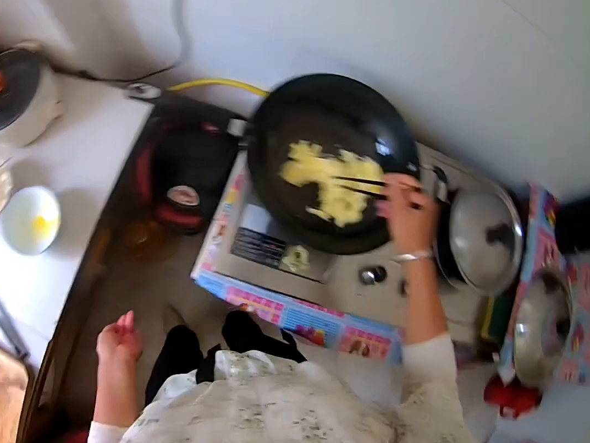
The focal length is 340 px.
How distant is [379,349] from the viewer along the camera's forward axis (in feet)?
2.624

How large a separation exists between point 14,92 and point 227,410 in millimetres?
737

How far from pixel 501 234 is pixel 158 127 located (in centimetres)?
107.6

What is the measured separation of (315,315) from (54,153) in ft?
2.330

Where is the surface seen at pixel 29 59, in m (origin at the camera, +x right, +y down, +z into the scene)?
(-0.550, -0.355, 0.503)

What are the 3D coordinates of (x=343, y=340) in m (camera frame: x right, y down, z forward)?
(0.125, 0.279, 0.776)

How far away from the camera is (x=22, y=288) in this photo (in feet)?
1.741

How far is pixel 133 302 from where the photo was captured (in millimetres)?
1123

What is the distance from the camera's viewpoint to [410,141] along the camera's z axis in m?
0.607

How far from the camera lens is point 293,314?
767 mm

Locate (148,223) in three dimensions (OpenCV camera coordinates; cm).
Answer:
(-48.8, 1.0, 106.8)

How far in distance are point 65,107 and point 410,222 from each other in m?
0.751

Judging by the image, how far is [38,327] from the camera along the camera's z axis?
0.538 m

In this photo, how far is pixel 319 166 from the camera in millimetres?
629

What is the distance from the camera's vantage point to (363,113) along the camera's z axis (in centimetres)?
59.2

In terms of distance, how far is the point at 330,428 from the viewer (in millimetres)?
237
